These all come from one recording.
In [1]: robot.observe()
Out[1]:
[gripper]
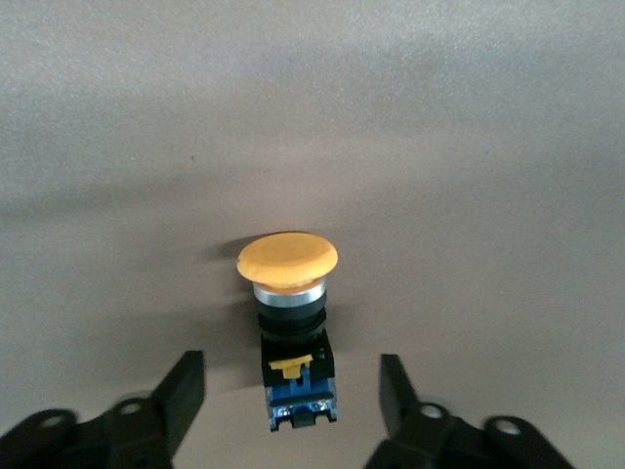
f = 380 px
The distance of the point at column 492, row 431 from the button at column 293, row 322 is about seven centimetres.
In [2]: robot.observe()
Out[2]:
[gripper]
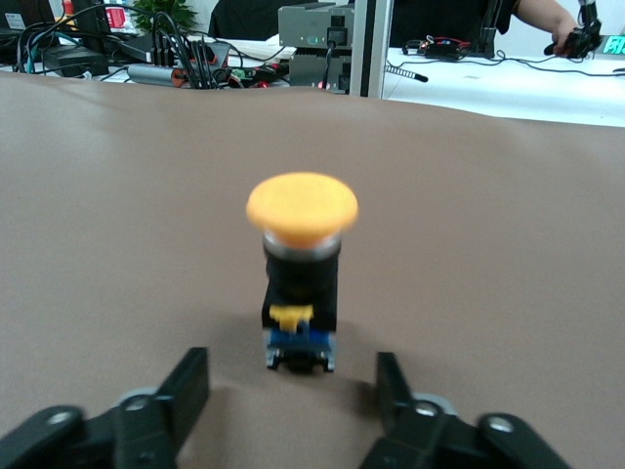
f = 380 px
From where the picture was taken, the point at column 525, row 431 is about ten centimetres away.
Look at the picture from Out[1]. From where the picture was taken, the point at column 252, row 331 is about eighteen centimetres away.
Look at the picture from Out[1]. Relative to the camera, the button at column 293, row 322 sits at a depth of fifteen centimetres.
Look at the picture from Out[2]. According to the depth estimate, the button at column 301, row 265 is twelve centimetres from the camera.
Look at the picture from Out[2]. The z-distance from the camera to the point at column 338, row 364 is sixteen centimetres.
